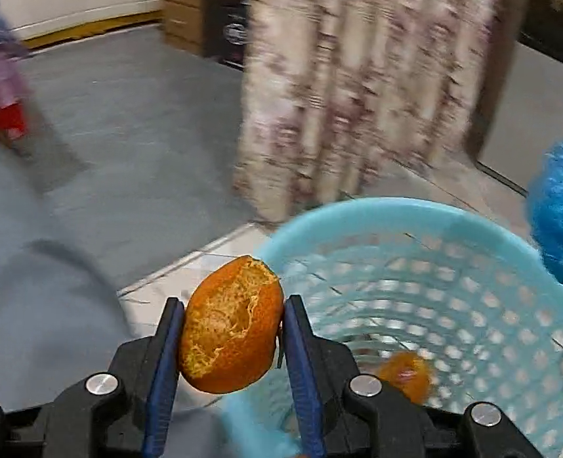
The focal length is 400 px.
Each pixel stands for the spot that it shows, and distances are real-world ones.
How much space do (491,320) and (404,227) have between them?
11.4 centimetres

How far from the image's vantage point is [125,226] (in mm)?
966

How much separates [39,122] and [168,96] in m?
0.539

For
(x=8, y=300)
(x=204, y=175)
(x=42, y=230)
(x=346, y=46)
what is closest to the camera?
(x=8, y=300)

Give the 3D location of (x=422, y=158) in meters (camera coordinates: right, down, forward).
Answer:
(0.439, -0.211, 1.193)

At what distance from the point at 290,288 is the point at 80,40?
2.540 metres

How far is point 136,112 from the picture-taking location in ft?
4.691

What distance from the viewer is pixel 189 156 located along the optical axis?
123.6cm

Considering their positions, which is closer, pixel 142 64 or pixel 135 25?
pixel 142 64

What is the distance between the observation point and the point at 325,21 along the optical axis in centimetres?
69.9

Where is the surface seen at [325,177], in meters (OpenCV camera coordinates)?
(0.108, -0.123, 0.976)

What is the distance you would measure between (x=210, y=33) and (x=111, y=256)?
1451 millimetres

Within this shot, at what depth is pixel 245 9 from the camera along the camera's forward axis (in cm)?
171.1

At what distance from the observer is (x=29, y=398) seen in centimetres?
15.7

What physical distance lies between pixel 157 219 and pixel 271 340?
0.945 metres

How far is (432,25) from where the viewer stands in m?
0.904

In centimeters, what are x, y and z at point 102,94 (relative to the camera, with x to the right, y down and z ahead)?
(-75.4, -57.0, 153.8)

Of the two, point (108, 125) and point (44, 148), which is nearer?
point (44, 148)

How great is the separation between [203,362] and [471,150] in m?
1.611

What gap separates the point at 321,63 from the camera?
29.72 inches

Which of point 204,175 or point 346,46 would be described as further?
point 204,175

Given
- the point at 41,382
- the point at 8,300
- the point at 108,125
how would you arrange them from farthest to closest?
the point at 108,125
the point at 8,300
the point at 41,382

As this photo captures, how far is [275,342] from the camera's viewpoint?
0.114m
